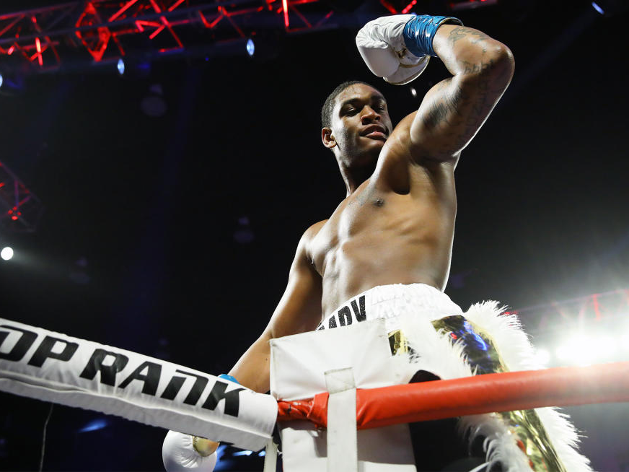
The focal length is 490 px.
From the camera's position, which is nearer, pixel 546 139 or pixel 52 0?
pixel 52 0

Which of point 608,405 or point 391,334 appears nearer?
point 391,334

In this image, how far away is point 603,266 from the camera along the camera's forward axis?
20.9 ft

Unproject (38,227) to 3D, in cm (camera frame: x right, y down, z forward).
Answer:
(-316, -9, 566)

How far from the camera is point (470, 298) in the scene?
6740 millimetres

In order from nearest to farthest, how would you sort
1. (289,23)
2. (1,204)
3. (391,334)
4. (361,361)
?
(361,361) → (391,334) → (289,23) → (1,204)

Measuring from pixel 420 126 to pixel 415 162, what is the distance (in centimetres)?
14

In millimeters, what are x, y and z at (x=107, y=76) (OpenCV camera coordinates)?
(-2141, -1650, 5101)

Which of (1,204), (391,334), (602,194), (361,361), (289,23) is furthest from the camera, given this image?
(602,194)

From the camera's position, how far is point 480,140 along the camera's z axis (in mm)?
5637

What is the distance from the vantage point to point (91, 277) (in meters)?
6.25

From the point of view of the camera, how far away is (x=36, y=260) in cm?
580

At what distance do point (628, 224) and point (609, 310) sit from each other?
118 cm

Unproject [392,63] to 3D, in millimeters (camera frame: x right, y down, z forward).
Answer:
(278, -612, 1738)

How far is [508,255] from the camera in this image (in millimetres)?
6586

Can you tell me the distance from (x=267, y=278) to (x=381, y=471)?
232 inches

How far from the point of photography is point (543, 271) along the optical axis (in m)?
6.59

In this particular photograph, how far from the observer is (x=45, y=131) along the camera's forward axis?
5394 millimetres

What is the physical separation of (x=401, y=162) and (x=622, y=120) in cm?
523

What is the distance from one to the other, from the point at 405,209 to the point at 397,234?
0.11m

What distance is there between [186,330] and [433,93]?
19.5 ft

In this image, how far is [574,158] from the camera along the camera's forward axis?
587 centimetres
